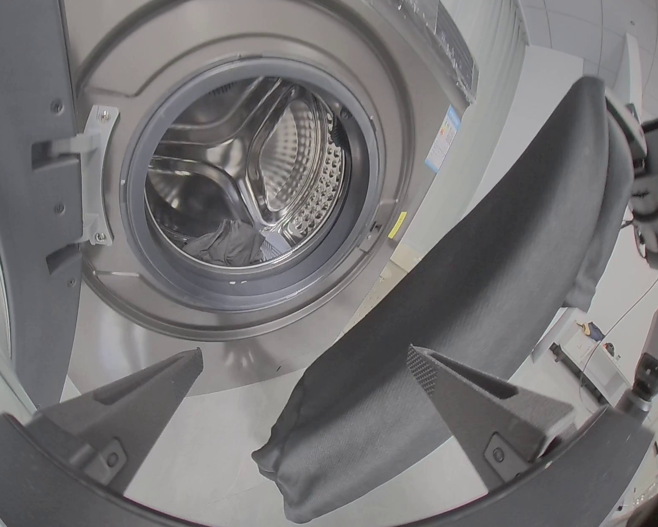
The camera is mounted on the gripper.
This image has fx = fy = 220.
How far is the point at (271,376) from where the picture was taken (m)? About 0.505 m.
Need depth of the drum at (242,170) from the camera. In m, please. Its depth is about 0.445 m.
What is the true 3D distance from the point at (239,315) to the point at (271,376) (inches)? That's roughly 11.1 in.
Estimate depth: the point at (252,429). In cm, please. Approximately 40.9 cm.
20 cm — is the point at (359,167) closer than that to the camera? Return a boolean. false
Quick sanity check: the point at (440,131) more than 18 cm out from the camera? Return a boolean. true
